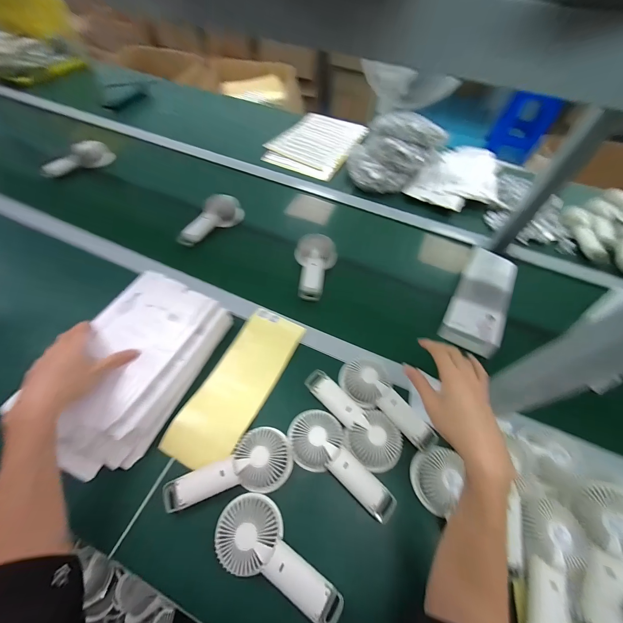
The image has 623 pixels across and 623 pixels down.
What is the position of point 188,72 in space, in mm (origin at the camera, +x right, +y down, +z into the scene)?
(-648, -1263, 1480)

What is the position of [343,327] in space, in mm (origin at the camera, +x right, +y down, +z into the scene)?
(79, 39, 697)

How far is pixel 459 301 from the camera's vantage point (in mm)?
557

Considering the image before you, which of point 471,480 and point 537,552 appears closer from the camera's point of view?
point 471,480

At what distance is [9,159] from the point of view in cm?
83.0

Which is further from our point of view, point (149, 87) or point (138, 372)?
point (149, 87)

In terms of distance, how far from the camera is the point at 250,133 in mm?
894

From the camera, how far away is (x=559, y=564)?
35.1cm

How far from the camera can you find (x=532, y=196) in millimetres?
586

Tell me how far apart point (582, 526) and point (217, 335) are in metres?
0.60

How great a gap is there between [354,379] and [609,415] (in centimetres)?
38.1

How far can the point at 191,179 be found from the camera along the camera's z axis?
82.1cm

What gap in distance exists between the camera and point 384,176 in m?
0.77

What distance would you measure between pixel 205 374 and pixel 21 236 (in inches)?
33.59

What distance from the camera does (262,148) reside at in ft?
2.85

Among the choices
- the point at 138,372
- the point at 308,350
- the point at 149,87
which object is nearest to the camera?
the point at 138,372

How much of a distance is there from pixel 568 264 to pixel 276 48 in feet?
7.47

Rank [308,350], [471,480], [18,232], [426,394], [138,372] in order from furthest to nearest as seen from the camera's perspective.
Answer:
[18,232] → [308,350] → [138,372] → [426,394] → [471,480]

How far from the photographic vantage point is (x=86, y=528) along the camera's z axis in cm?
41.2

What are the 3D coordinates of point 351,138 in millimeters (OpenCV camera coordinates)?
(138, -605, 979)

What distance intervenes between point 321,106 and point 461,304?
7.232 feet

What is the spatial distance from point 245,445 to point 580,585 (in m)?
0.47

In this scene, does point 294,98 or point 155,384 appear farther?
point 294,98
